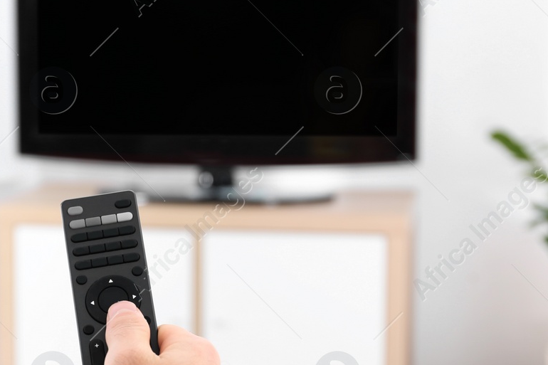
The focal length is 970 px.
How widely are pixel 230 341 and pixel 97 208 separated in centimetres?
90

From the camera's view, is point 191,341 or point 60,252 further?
point 60,252

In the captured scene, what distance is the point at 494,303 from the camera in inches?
84.0

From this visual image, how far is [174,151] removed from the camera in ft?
6.37

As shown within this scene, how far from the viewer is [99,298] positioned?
3.03ft

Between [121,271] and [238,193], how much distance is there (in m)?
0.99

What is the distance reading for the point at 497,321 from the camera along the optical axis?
214cm

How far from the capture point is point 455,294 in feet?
7.09

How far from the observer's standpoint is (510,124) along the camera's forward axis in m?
2.10

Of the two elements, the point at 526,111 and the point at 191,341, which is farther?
the point at 526,111

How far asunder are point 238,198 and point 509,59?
0.66 metres

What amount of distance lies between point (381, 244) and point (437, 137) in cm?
44

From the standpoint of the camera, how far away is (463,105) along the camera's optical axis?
2127 mm

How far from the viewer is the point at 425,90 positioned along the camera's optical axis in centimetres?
214

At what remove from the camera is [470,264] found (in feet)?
7.02

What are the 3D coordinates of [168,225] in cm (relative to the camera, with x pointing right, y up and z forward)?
(-20, -8, 182)

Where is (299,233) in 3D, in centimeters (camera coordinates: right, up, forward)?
(5, -10, 181)

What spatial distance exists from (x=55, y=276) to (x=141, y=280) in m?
0.95

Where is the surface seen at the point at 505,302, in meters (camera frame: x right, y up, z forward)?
(0.50, -0.26, 2.12)

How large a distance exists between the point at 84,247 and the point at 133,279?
57 millimetres
